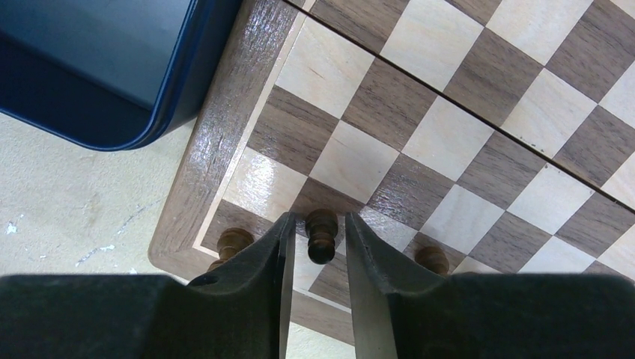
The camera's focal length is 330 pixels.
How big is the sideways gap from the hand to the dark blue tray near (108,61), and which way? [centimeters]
9.9 to the left
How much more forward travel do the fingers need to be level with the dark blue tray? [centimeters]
5.7
